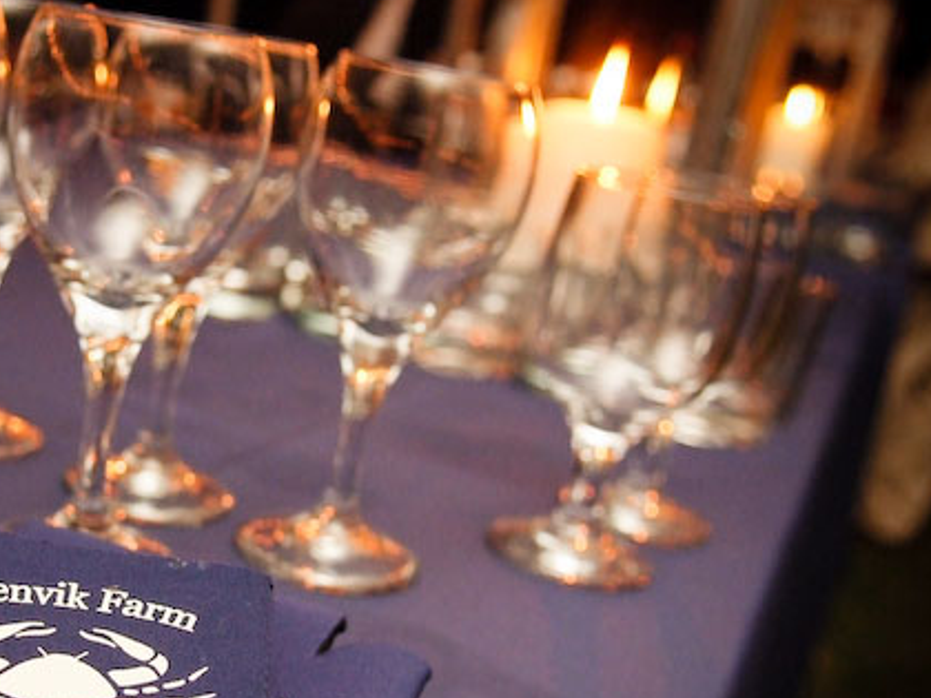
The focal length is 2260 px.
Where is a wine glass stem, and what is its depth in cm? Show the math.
Position in the image: (360, 406)
Endpoints: (340, 510), (373, 337)
Span in the image = sqrt((373 - 340)^2 + (510 - 337)^2) = 176 px
Physical span: about 5.7 cm
Depth = focal length * physical span / span in the image = 2260 * 5.7 / 176 = 73.2 cm
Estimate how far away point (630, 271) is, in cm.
76.2
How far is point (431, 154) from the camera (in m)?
0.709
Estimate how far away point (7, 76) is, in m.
0.650
